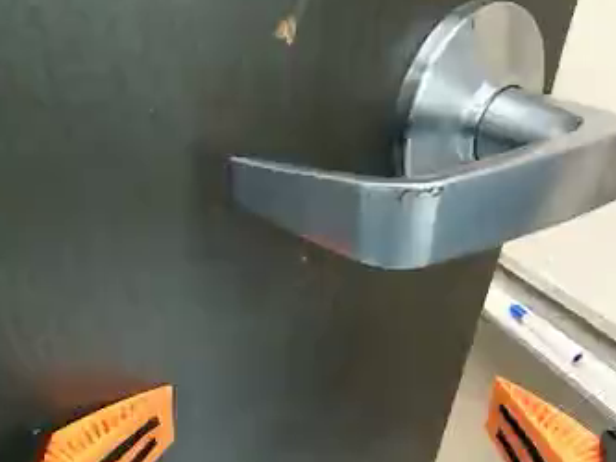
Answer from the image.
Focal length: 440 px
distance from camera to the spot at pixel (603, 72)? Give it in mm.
548 mm

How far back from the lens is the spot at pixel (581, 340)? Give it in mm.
590 mm

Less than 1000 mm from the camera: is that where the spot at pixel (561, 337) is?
yes

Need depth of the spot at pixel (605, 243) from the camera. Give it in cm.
56.8 cm

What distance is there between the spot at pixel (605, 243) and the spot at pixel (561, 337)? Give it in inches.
5.6 in

